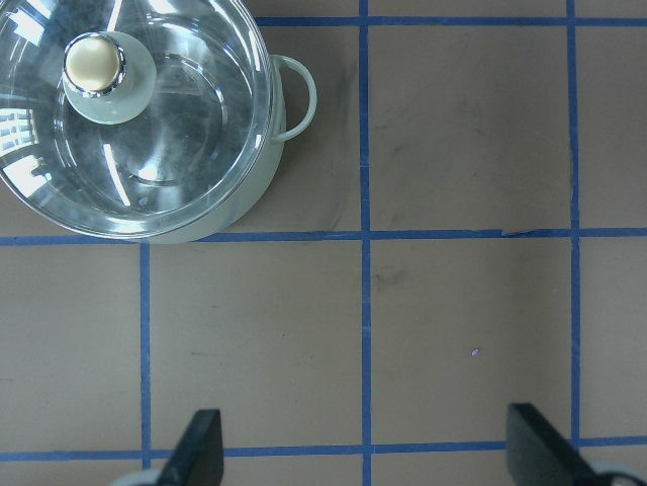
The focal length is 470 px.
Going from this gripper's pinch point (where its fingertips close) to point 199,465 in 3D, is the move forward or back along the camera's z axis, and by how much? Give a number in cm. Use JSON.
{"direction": "back", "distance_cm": 4.3}

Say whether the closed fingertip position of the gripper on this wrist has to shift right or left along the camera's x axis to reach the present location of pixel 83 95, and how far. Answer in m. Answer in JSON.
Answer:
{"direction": "left", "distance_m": 0.182}

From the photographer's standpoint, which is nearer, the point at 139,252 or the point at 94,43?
the point at 94,43

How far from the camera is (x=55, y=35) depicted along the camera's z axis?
1.343 feet

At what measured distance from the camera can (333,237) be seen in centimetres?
52.0

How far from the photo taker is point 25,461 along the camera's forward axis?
0.511m

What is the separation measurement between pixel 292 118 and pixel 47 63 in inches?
9.31

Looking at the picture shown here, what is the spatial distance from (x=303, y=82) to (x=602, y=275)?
0.401m

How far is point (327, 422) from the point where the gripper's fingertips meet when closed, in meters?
0.389

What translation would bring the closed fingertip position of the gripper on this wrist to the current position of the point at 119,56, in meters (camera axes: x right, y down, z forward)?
(-0.156, -0.187, 0.163)

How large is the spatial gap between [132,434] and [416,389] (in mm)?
318

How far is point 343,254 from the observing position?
52.0 centimetres

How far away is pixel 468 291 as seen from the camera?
1.722 feet

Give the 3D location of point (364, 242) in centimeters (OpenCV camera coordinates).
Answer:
(3.9, 0.3, 52.1)

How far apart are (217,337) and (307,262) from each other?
12.9cm

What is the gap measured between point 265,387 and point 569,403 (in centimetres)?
34.5

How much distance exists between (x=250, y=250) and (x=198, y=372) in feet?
0.478

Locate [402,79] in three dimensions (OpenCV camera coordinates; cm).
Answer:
(8.2, -17.9, 52.1)

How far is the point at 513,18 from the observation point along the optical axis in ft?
1.721

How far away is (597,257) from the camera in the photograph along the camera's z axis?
1.736 ft

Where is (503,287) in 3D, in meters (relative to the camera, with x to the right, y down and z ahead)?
(0.196, 0.053, 0.526)

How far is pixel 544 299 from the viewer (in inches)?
20.77

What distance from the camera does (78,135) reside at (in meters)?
0.427

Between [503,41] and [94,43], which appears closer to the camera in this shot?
[94,43]

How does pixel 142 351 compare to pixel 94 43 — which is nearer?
pixel 94 43
